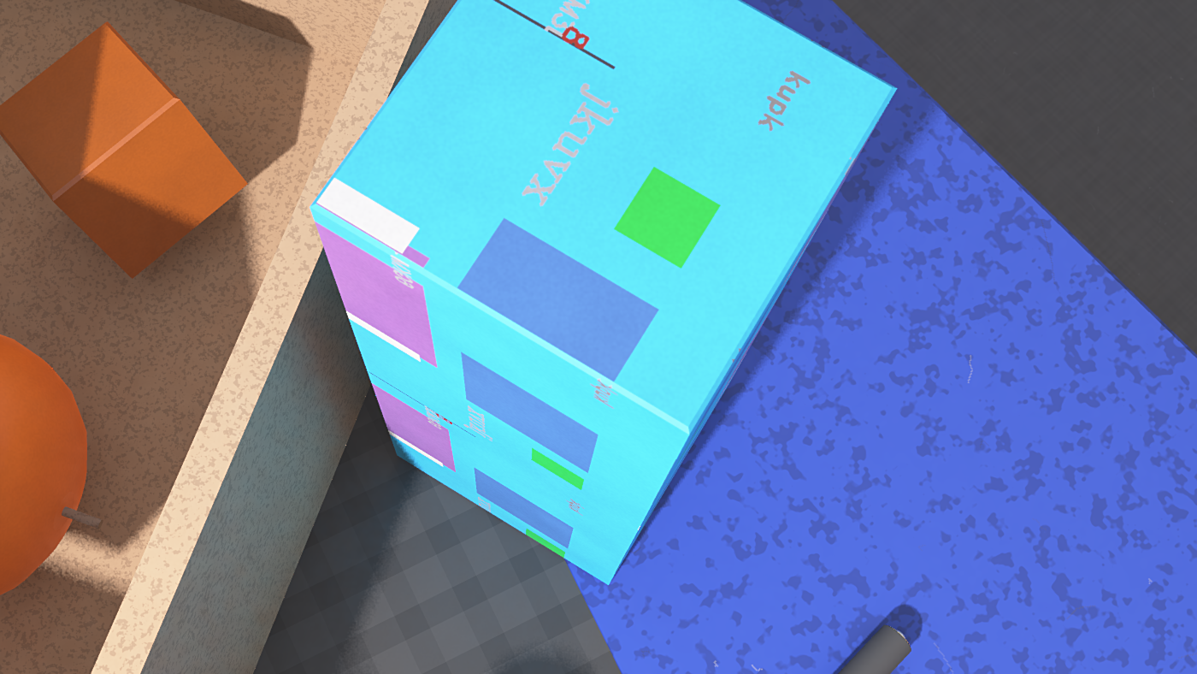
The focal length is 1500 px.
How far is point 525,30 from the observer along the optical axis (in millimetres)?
255

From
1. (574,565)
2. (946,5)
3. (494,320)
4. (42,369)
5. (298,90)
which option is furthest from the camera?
(946,5)

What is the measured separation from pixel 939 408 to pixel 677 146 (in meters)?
0.23

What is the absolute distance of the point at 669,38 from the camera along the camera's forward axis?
10.08 inches

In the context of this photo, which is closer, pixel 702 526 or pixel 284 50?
pixel 702 526

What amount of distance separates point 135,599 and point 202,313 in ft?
0.50

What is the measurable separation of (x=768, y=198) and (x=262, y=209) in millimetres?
243

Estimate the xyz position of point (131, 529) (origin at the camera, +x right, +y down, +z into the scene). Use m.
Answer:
(-0.133, 0.055, 0.425)

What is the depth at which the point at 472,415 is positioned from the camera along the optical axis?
1.057ft

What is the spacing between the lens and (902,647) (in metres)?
0.42

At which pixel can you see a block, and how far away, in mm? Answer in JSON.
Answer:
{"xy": [117, 150], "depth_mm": 396}

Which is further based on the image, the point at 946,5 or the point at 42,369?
the point at 946,5

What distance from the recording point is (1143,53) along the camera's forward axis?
1.44 meters

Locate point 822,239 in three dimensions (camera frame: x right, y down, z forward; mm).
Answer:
(69, -30, 465)

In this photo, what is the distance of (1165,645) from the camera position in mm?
436

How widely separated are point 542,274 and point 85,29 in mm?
283

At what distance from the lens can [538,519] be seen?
1.301 ft

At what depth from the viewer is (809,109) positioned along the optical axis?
25.4 centimetres
